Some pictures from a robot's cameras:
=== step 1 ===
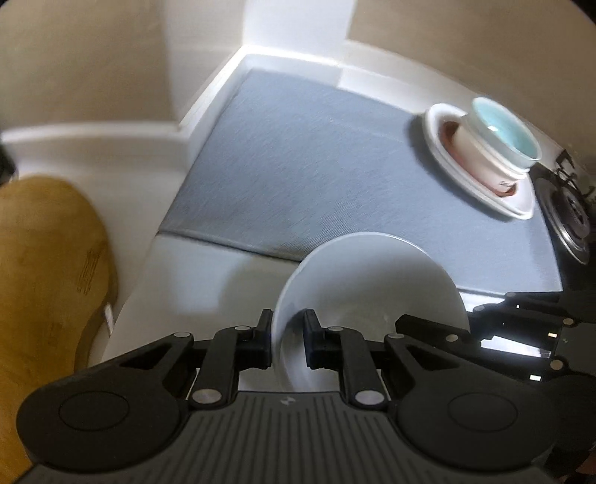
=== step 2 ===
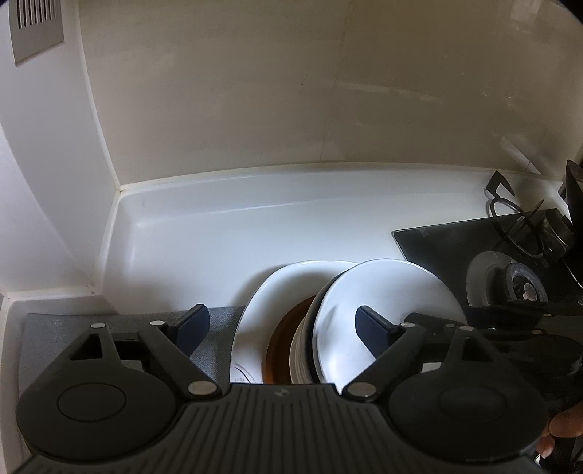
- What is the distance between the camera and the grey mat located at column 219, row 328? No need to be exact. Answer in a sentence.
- The distance from the camera to the grey mat located at column 219, row 328 comes out to 0.25 meters.
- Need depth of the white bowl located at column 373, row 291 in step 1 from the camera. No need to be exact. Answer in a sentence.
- The distance between the lens and the white bowl located at column 373, row 291 in step 1 is 0.17 meters.
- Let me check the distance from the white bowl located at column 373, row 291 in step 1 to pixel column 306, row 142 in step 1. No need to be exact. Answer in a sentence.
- The real-world distance between the white bowl located at column 373, row 291 in step 1 and pixel column 306, row 142 in step 1 is approximately 0.19 meters.
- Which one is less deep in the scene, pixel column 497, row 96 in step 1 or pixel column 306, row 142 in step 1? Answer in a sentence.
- Of pixel column 497, row 96 in step 1 and pixel column 306, row 142 in step 1, the shallower in depth is pixel column 306, row 142 in step 1.
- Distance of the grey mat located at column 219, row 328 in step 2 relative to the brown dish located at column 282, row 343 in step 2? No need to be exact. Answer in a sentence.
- The brown dish located at column 282, row 343 in step 2 and the grey mat located at column 219, row 328 in step 2 are 0.07 meters apart.
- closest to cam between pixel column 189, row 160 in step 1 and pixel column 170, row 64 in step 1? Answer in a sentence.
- Comparing pixel column 189, row 160 in step 1 with pixel column 170, row 64 in step 1, the nearer to the camera is pixel column 170, row 64 in step 1.
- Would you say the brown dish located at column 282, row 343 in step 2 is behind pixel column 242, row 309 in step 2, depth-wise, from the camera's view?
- no
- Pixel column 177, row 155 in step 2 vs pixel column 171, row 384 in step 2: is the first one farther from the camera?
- yes
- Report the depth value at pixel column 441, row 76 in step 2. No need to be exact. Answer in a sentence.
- The estimated depth of pixel column 441, row 76 in step 2 from the camera is 0.27 meters.
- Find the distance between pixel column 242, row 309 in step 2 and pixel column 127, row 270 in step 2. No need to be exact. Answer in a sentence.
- The actual distance between pixel column 242, row 309 in step 2 and pixel column 127, row 270 in step 2 is close to 0.15 meters.
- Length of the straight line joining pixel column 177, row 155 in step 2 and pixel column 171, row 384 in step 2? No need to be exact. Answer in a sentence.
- Pixel column 177, row 155 in step 2 and pixel column 171, row 384 in step 2 are 0.29 meters apart.
